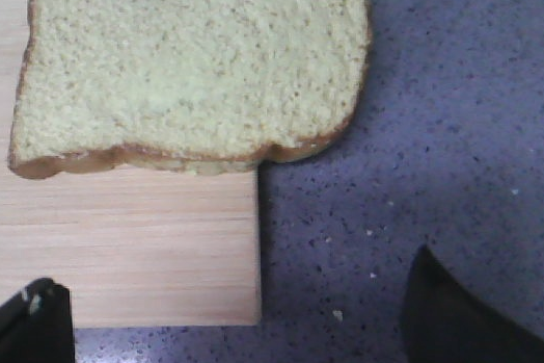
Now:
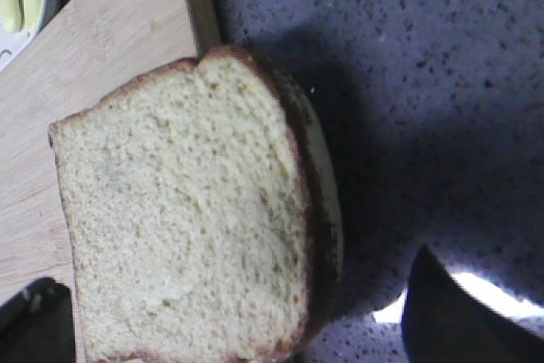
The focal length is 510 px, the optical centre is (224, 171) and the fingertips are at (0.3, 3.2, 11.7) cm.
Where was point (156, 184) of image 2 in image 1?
[206, 1]
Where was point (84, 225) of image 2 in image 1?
[64, 21]
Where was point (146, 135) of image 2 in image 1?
out of view
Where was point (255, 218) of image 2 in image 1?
[319, 44]
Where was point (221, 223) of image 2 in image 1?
[282, 42]
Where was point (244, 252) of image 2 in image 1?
[300, 66]
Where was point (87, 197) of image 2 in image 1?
out of view
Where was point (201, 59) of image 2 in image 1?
out of view
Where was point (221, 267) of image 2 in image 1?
[272, 75]
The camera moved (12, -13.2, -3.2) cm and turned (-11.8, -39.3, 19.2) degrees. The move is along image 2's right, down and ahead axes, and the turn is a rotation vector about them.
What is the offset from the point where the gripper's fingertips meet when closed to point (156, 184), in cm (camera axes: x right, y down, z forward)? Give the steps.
Match in image 1: (206, 1)
Lens distortion: small
Corrected for the turn = (206, 1) rotated by (11.8, 39.3, -19.2) degrees = (519, -231)
Shift in y = -231 − 184 = -415 px
Pixels from centre = -231 − 171 = -402 px
Depth = (focal length × move down − pixels from centre × move ahead) ÷ shift = (510 × (-13.2) − (-402) × (-3.2)) ÷ (-415) = (-6732 − 1286.4) ÷ (-415) = -8018.4 ÷ (-415) = 19.3 cm
Right of the camera = (x − centre x) × depth ÷ focal length = (156 − 224) × 19.3 ÷ 510 = -2.6 cm
Down from the camera = (y − centre y) × depth ÷ focal length = (184 − 171) × 19.3 ÷ 510 = 0.5 cm
Offset = (right, down, depth) − fingertips = (-2.6, 0.5, 19.3) − (0.3, 3.2, 11.7) = (-2.9, -2.7, 7.6) cm
Would closing now pinch that exact spot? no
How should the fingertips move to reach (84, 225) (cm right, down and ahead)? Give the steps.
Match in image 1: (64, 21)
Lens distortion: small
Corrected for the turn = (64, 21) rotated by (11.8, 39.3, -19.2) degrees = (359, -97)
Shift in y = -97 − 225 = -322 px
Pixels from centre = -97 − 171 = -268 px
Depth = (focal length × move down − pixels from centre × move ahead) ÷ shift = (510 × (-13.2) − (-268) × (-3.2)) ÷ (-322) = (-6732 − 857.6) ÷ (-322) = -7589.6 ÷ (-322) = 23.6 cm
Right of the camera = (x − centre x) × depth ÷ focal length = (84 − 224) × 23.6 ÷ 510 = -6.5 cm
Down from the camera = (y − centre y) × depth ÷ focal length = (225 − 171) × 23.6 ÷ 510 = 2.5 cm
Offset = (right, down, depth) − fingertips = (-6.5, 2.5, 23.6) − (0.3, 3.2, 11.7) = (-6.8, -0.7, 11.9) cm
Would closing now pinch that exact spot? no
